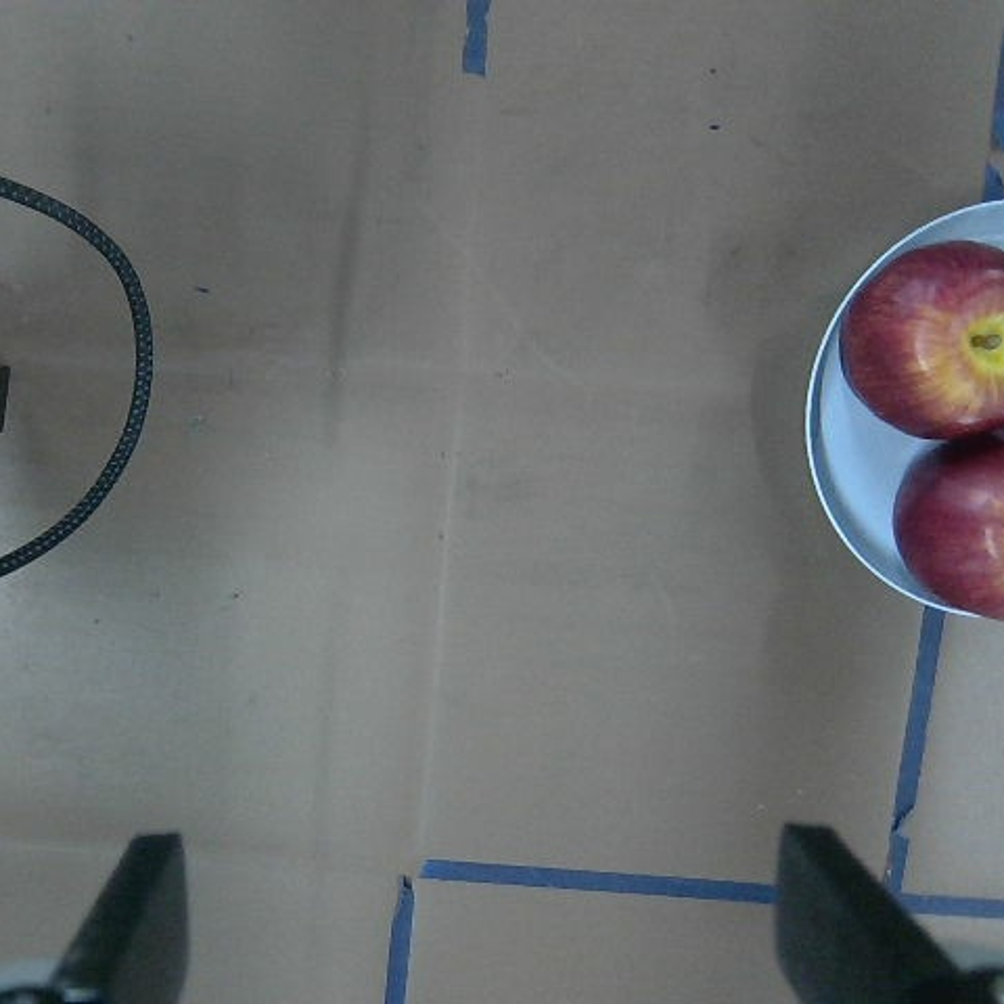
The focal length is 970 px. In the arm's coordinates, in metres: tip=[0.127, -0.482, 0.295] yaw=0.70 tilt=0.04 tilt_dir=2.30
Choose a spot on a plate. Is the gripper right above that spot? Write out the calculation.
Plate: pixel (862, 454)
Spot straight below the gripper: (436, 591)
Gap right in the image ≈ 0.191 m
Gap up in the image ≈ 0.060 m
Image right, in the arm's axes = (cos(yaw), sin(yaw)) = (cos(0.70), sin(0.70)) = (0.765, 0.644)
Image up, in the arm's axes = (-sin(yaw), cos(yaw)) = (-0.644, 0.765)
Move = gap right · image right + gap up · image up = 0.191 · (0.765, 0.644) + 0.060 · (-0.644, 0.765) = (0.107, 0.169) m
Target = tip + move = (0.127, -0.482) + (0.107, 0.169) = (0.234, -0.313) m
Distance to move = √(0.107² + 0.169²) = 0.200 m
Lined up (within 0.02 m)? 0.200 ≥ 0.02, so no
